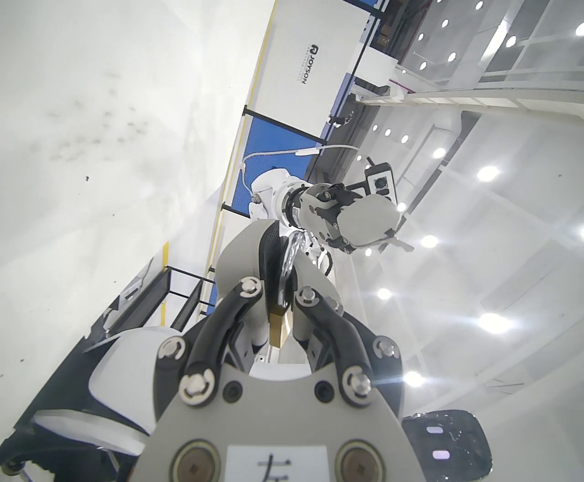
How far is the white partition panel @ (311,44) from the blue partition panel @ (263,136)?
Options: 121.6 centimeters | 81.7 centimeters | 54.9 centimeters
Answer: 121.6 centimeters
